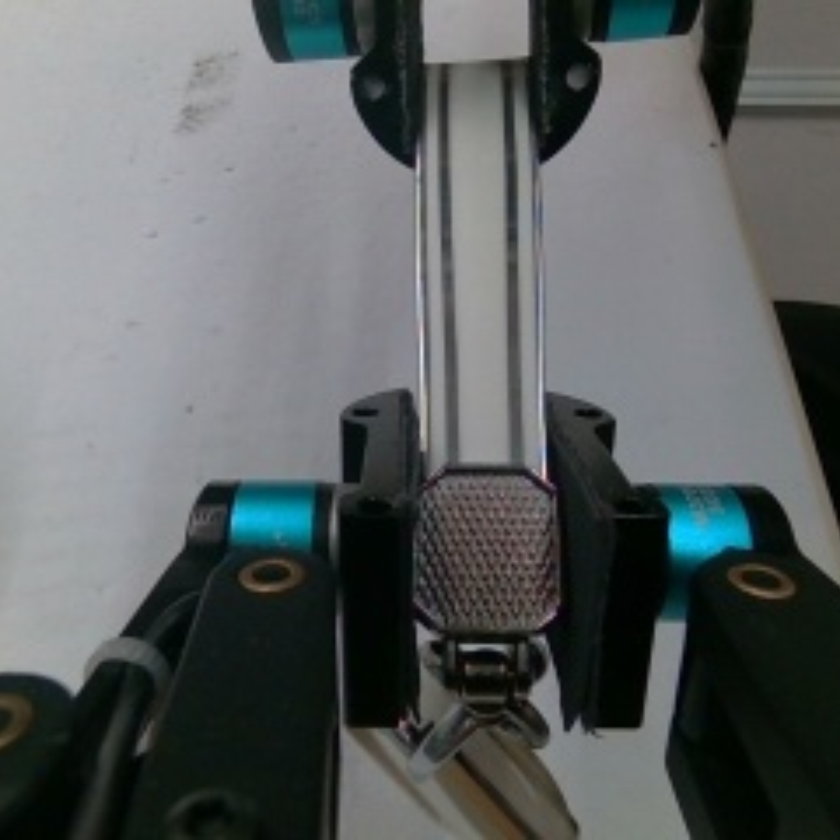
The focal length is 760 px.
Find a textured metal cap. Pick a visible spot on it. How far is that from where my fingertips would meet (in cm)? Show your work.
Where the fingertips would meet: pixel (460, 470), depth ≈ 11.4 cm
Textured metal cap: pixel (488, 544), depth ≈ 8.9 cm
Ahead = object depth - fingertip depth = 8.9 - 11.4 = -2.5 cm
Right of the fingertips ≈ 0.1 cm
Down from the fingertips ≈ 0.7 cm
Distance = √(ahead² + right² + down²) = √((-2.5)² + 0.1² + 0.7²) = 2.6 cm
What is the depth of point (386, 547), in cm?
7.8
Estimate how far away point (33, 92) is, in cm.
34.1
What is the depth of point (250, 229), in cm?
29.5
